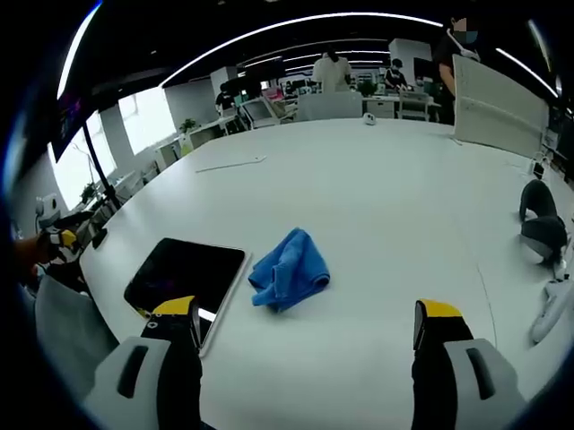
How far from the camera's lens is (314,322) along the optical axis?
16.1 centimetres

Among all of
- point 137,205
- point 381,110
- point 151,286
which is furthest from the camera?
point 381,110

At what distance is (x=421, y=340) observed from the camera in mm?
66

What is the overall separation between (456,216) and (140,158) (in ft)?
17.293

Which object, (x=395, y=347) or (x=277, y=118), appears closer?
(x=395, y=347)

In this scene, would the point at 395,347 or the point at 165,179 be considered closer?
the point at 395,347

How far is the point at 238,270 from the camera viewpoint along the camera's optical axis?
0.743 ft

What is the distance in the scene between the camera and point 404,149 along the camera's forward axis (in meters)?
0.461

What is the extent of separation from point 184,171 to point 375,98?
2.524 metres

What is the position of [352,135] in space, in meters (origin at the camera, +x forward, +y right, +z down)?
(0.618, 0.200, -0.301)

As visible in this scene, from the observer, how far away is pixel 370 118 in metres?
0.733

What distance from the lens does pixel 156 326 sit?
2.40 inches

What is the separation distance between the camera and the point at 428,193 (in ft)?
0.935

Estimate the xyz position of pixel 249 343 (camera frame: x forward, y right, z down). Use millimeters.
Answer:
(151, -47, 122)

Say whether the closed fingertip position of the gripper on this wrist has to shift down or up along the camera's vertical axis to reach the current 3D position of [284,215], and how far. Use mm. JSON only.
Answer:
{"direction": "up", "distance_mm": 60}

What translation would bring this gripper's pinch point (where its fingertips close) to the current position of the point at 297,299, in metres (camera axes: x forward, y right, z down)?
(0.055, -0.012, 0.029)

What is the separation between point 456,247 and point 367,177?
0.225 m

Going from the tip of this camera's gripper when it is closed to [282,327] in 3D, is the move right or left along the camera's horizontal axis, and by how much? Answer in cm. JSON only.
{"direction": "left", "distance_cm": 2.6}

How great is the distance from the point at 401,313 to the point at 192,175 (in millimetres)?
726

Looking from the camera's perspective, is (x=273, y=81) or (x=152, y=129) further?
(x=152, y=129)

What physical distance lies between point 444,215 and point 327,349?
0.845 feet

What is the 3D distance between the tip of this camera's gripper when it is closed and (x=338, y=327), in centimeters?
5.9

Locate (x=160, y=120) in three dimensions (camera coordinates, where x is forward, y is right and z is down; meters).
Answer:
(3.463, -3.600, -2.570)

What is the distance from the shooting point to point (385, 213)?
265 millimetres

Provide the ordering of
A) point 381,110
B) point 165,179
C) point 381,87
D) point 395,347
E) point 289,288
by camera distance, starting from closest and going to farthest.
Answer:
point 395,347 < point 289,288 < point 165,179 < point 381,110 < point 381,87

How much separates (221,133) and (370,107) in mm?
3278

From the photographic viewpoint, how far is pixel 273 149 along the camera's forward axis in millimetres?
628
